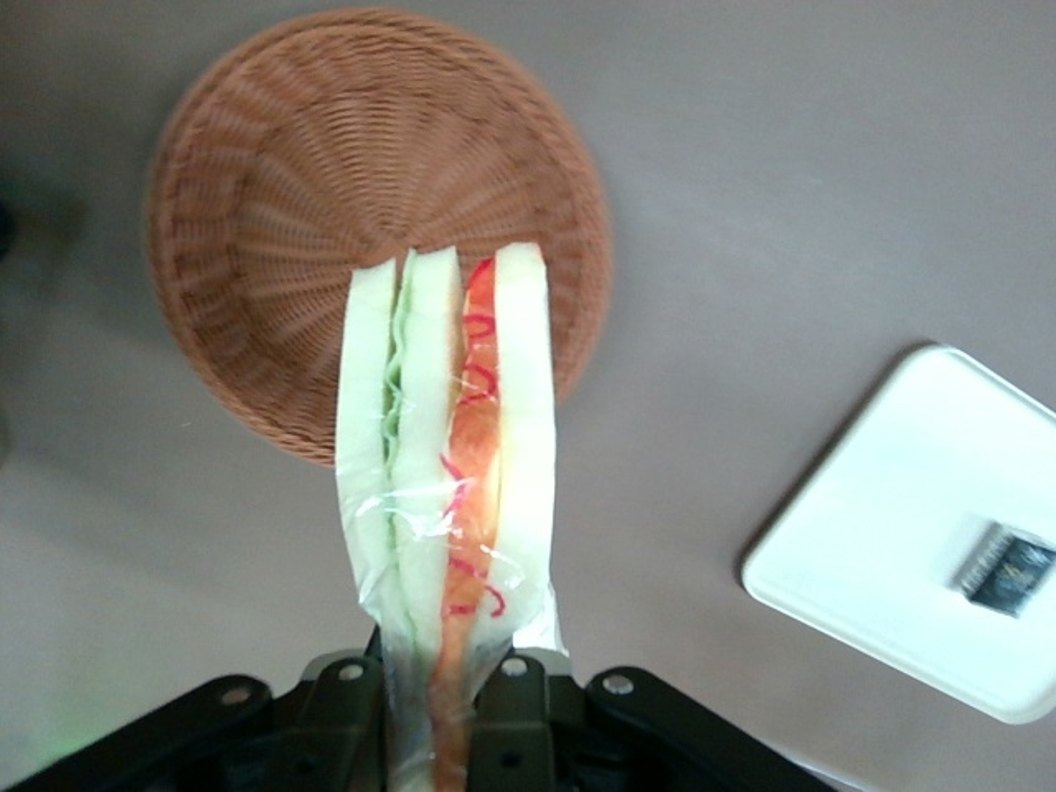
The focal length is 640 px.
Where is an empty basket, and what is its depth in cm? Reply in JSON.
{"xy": [279, 215], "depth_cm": 43.8}
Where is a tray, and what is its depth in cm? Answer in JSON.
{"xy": [875, 545], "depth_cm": 56.6}
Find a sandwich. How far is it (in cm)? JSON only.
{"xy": [444, 477], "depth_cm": 12.0}
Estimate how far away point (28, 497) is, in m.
0.516
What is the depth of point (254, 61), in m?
0.369
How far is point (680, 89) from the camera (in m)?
0.430
